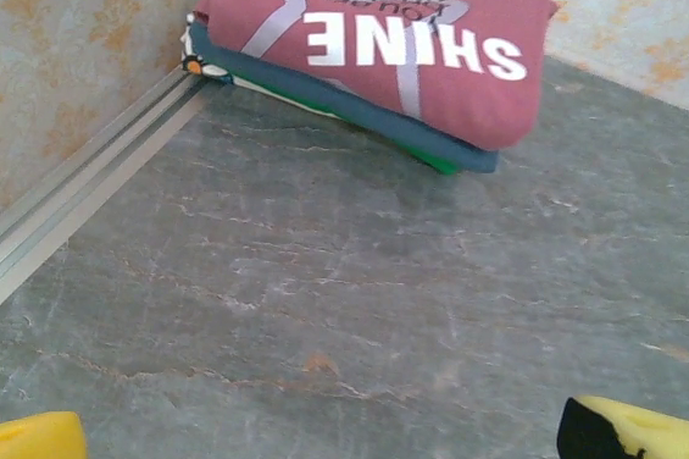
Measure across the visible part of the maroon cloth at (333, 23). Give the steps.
Actual size: about 22.8 cm
Endpoints: (199, 2), (543, 58)
Size in the image = sqrt((543 - 199)^2 + (58 - 2)^2) = 349 px
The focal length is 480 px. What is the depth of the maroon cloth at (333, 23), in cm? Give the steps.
Depth = focal length * actual size / size in the image = 480 * 22.8 / 349 = 31.4 cm
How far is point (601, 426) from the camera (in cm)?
8.1
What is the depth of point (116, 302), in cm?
27.4
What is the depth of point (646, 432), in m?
0.07
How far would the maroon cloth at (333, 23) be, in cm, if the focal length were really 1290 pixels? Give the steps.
Depth = focal length * actual size / size in the image = 1290 * 22.8 / 349 = 84.3 cm
